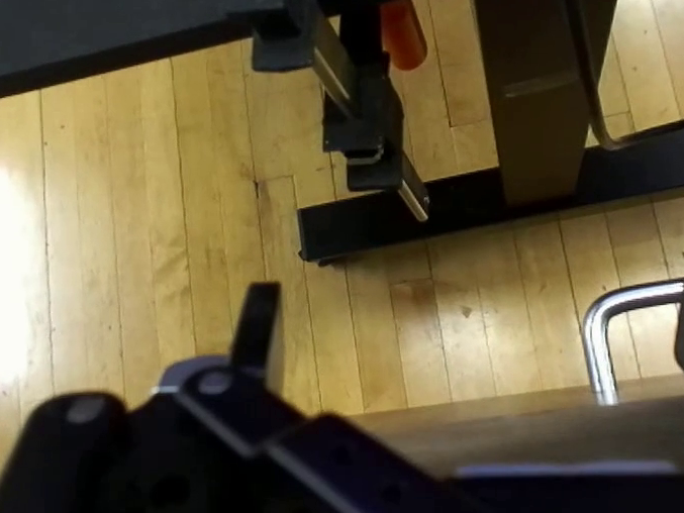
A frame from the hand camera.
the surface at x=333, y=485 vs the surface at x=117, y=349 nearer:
the surface at x=333, y=485
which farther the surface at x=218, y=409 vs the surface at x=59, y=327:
the surface at x=59, y=327
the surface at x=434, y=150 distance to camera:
102.0 centimetres
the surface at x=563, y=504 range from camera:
9.1 centimetres
